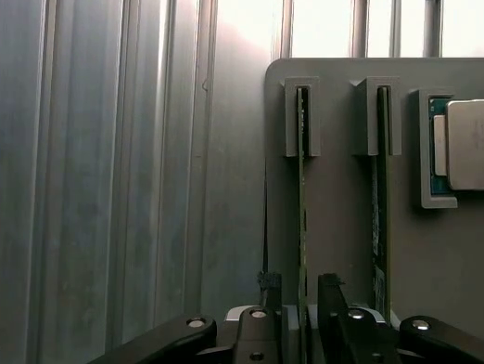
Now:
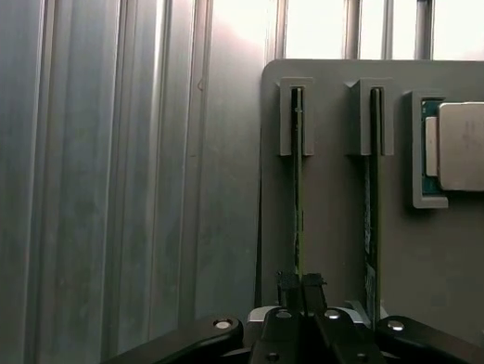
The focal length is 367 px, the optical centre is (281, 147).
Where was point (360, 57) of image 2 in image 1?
[367, 55]
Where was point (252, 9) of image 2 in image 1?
[257, 7]
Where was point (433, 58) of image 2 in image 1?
[442, 55]
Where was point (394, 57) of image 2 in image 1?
[402, 54]
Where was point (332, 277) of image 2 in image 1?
[340, 279]
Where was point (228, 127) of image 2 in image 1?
[233, 127]
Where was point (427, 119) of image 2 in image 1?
[436, 117]
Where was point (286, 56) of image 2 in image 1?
[291, 55]
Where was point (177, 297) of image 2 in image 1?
[182, 300]
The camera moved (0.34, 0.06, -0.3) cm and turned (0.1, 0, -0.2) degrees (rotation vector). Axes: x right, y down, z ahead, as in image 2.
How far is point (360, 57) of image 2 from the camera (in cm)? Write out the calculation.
Match in image 1: (367, 55)
Lens distortion: small
With the camera's turn undone = (367, 55) rotated by (-0.1, 0, 0.2) degrees = (367, 56)
Parallax in x = 367 − 360 = 7 px, too small to triangulate
Depth by eye ≈ 19.5 cm
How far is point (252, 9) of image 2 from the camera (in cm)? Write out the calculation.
Match in image 1: (257, 7)
Lens distortion: small
With the camera's turn undone = (257, 7) rotated by (-0.1, 0, 0.2) degrees = (258, 8)
Parallax in x = 258 − 252 = 6 px, too small to triangulate
Depth by eye ≈ 19.4 cm
